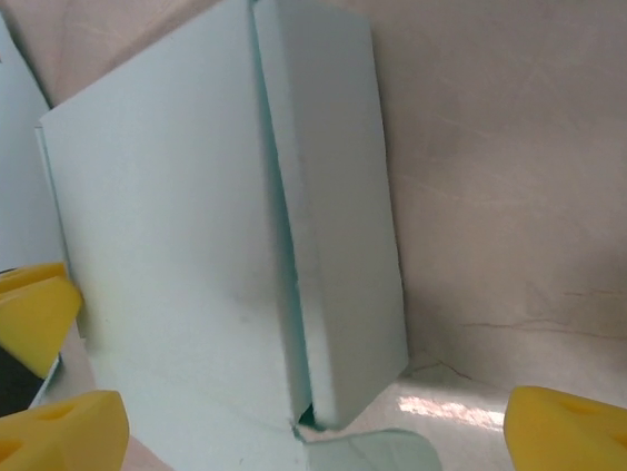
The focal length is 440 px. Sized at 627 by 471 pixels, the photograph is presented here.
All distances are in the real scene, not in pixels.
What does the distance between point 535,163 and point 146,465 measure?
0.998 feet

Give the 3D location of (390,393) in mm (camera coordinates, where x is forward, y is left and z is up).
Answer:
(144, -26, -52)

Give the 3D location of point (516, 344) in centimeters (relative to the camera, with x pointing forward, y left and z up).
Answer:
(11.4, -5.3, -2.9)

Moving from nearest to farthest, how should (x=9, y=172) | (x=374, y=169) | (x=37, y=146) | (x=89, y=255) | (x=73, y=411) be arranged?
1. (x=73, y=411)
2. (x=374, y=169)
3. (x=89, y=255)
4. (x=37, y=146)
5. (x=9, y=172)

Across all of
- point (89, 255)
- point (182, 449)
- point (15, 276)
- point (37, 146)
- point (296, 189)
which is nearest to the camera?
point (296, 189)

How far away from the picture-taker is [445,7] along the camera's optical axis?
0.361 feet

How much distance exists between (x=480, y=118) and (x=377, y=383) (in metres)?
0.075

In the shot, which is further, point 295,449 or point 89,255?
point 89,255

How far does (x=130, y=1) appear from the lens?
0.651ft

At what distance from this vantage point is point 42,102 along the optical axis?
0.280 meters

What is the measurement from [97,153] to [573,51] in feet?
0.484

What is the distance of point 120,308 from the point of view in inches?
6.66

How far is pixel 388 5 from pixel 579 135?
2.36 inches

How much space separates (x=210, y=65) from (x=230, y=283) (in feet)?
0.178

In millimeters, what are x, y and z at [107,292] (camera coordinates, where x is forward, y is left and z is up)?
(175, 84, -23)

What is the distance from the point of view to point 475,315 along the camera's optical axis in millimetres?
120

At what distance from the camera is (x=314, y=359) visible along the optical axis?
106 millimetres

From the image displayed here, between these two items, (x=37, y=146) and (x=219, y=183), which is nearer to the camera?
(x=219, y=183)

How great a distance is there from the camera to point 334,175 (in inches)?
4.19

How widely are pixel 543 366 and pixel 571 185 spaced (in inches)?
1.82

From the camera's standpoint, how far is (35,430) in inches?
2.80

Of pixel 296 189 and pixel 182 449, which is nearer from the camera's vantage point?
pixel 296 189

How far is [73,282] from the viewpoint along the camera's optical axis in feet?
0.657
